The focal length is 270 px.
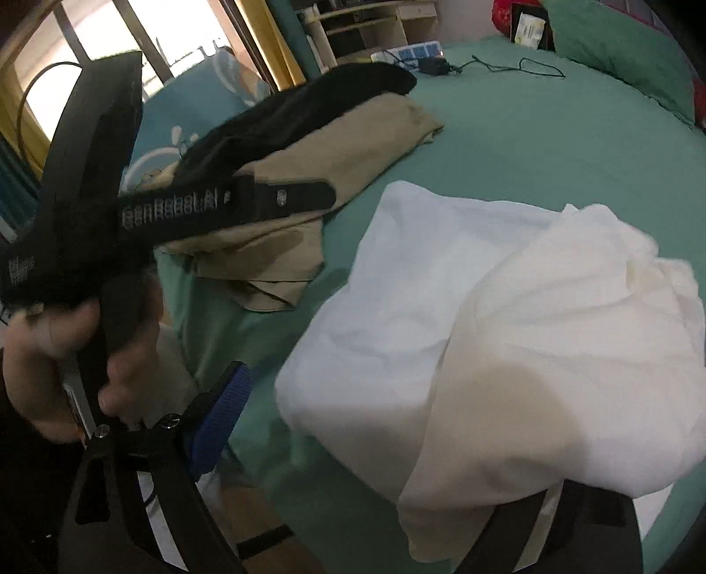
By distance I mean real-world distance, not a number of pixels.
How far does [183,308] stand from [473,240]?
24.6 centimetres

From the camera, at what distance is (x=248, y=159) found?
0.201 metres

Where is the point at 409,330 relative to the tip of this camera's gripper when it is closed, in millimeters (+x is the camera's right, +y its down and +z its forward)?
(28, -17, 12)

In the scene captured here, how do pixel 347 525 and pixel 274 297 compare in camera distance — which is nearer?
pixel 347 525

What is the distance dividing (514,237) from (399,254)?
0.080 metres

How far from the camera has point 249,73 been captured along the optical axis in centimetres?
59.7

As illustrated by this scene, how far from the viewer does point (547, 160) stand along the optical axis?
20.4 centimetres

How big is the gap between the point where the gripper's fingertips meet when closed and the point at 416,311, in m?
0.046

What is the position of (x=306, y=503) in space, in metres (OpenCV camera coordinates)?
(-0.027, 0.122, 0.122)

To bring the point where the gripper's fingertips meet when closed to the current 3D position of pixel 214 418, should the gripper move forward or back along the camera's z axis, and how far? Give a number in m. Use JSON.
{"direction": "back", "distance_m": 0.048}

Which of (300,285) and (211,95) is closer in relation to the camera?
(300,285)

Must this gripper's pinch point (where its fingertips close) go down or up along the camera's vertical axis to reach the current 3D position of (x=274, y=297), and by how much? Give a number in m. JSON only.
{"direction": "up", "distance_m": 0.033}

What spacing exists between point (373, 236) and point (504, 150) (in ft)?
0.632

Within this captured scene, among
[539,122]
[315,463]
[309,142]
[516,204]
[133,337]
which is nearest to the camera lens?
[133,337]

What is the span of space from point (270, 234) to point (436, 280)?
0.398 ft

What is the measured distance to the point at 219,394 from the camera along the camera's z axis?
89 mm

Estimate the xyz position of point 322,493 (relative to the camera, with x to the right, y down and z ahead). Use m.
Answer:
(-0.017, 0.114, 0.124)

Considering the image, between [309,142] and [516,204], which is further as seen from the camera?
[309,142]

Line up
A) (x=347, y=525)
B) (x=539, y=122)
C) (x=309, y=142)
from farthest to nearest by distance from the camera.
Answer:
(x=539, y=122) → (x=309, y=142) → (x=347, y=525)

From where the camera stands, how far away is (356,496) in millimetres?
119

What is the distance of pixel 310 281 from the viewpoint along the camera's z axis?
0.655 ft

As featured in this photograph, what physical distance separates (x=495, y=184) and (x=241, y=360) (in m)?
0.255

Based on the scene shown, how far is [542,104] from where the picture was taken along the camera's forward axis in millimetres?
266

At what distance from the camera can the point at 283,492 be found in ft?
0.421

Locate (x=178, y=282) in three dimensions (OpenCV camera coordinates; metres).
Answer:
(-0.181, -0.011, 0.240)

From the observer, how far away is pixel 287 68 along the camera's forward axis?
3.211ft

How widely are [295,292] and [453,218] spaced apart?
122 mm
